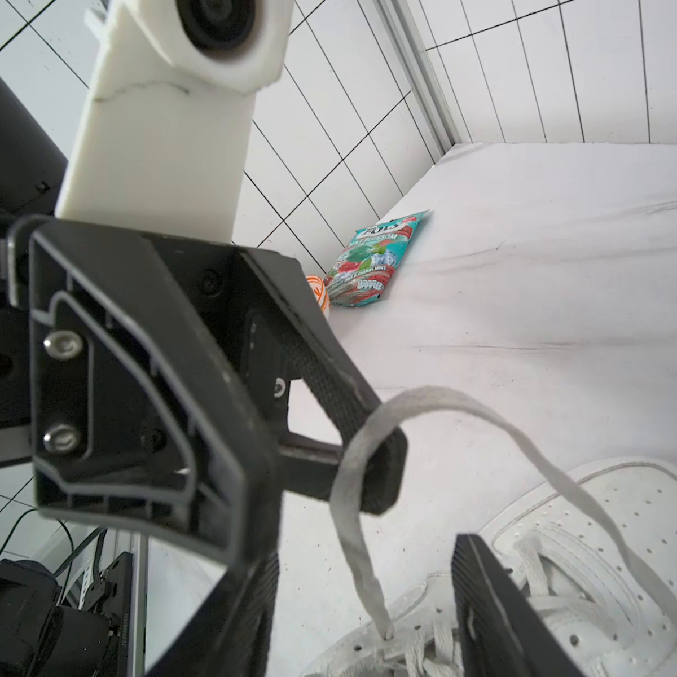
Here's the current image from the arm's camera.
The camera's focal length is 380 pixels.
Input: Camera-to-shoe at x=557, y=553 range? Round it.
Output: Depth: 18 cm.
